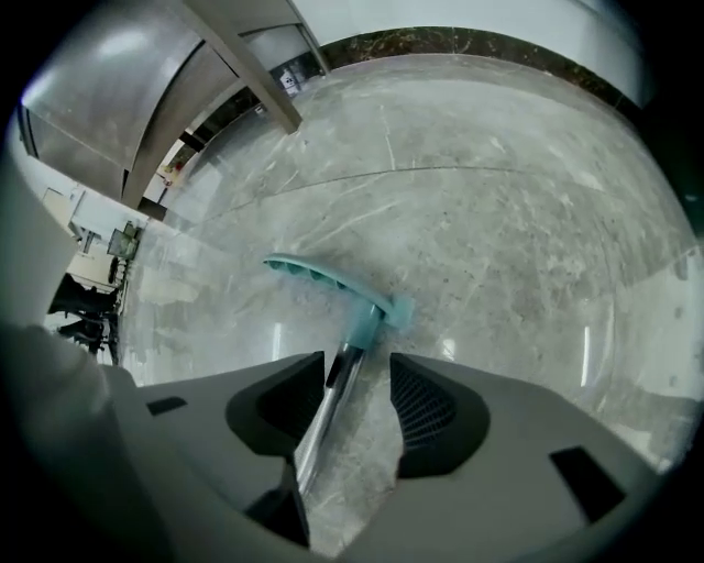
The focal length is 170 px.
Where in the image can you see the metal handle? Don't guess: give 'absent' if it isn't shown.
331,407
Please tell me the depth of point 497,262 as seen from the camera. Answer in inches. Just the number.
4.1
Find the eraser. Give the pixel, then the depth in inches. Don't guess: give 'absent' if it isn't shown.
absent
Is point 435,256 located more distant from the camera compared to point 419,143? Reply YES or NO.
NO.
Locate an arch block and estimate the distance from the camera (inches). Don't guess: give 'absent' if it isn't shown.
absent
